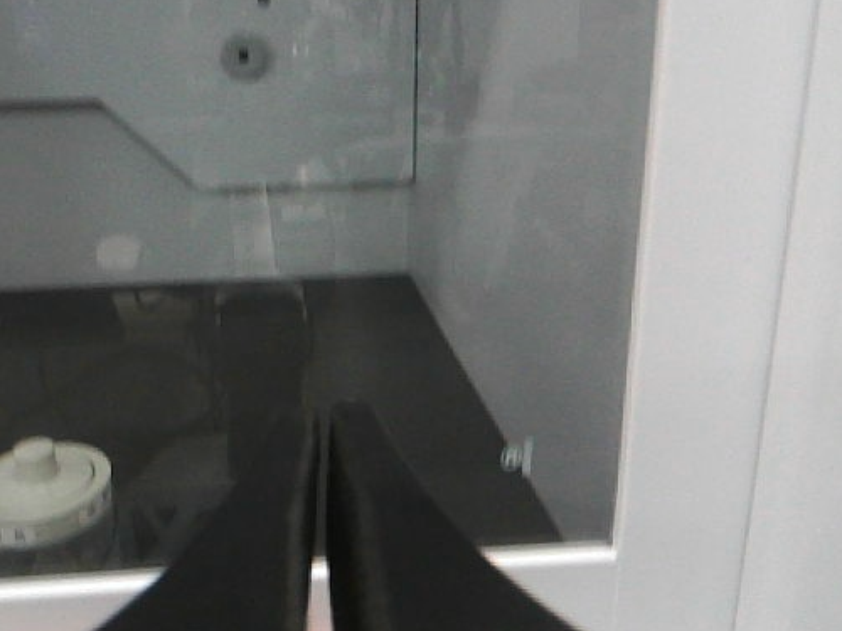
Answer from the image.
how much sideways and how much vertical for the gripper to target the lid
Left: 15.2cm / down: 21.0cm
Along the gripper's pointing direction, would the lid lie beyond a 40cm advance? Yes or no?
No
